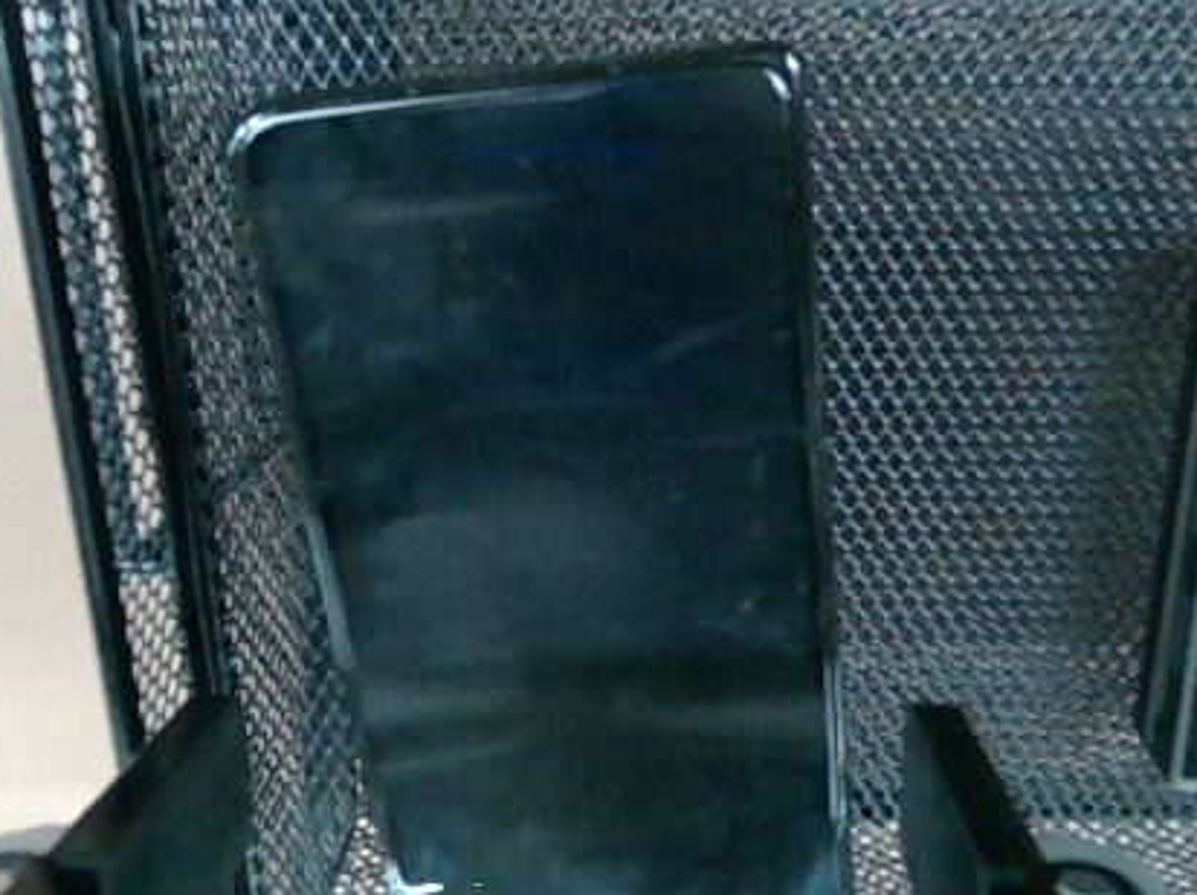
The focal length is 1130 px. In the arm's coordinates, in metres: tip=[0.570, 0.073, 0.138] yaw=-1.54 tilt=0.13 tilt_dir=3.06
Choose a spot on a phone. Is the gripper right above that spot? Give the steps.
Phone: at (540, 282)
Going straight down, the gripper lands at: (585, 731)
Gap right in the picture ≈ -0.004 m
Gap up in the picture ≈ 0.068 m
Picture right, in the arm's axes = (cos(yaw), sin(yaw)) = (cos(-1.54), sin(-1.54)) = (0.031, -1.000)
Picture up, in the arm's axes = (-sin(yaw), cos(yaw)) = (1.000, 0.031)
Move = gap right * picture right + gap up * picture up = -0.004 * (0.031, -1.000) + 0.068 * (1.000, 0.031) = (0.068, 0.006) m
Goal = tip + move = (0.570, 0.073) + (0.068, 0.006) = (0.638, 0.079) m
Length of the move = sqrt(0.068^2 + 0.006^2) = 0.068 m
Lined up (within 0.02 m)? 0.068 >= 0.02, so no
